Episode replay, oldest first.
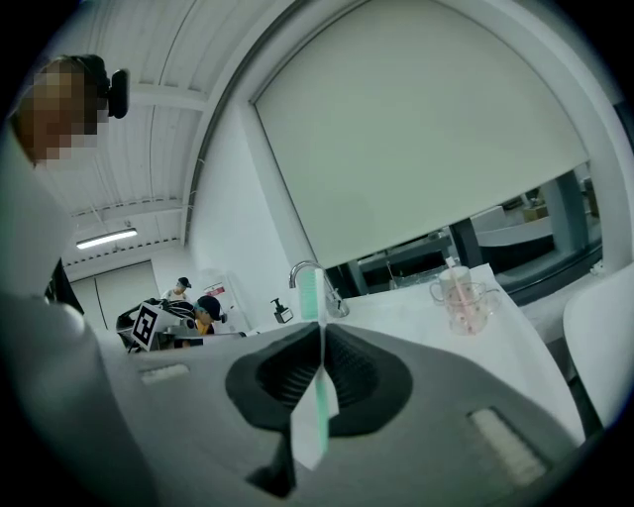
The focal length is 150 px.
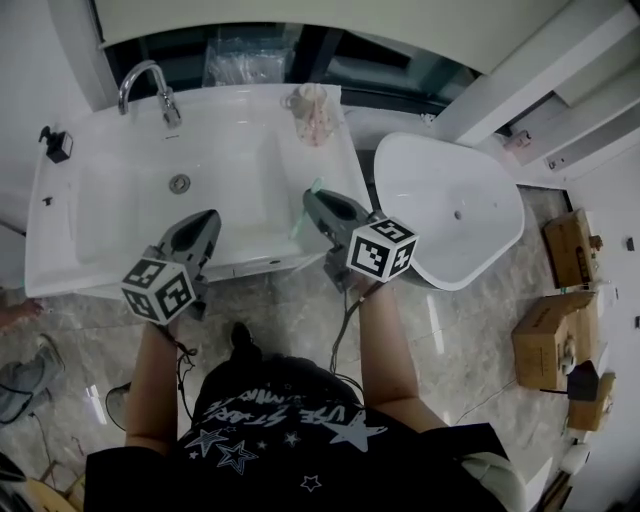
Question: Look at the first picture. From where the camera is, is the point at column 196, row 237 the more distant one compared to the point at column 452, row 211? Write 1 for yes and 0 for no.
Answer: 1

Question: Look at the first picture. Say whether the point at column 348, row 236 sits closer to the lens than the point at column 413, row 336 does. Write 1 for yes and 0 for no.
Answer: 0

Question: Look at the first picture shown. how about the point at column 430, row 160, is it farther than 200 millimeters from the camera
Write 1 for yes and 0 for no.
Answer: 1

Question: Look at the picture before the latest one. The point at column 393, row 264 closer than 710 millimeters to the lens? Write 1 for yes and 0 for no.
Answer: 0

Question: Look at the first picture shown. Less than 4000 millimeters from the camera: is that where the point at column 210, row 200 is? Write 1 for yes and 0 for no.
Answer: 1

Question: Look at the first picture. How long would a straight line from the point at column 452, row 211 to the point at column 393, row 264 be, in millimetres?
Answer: 776 millimeters

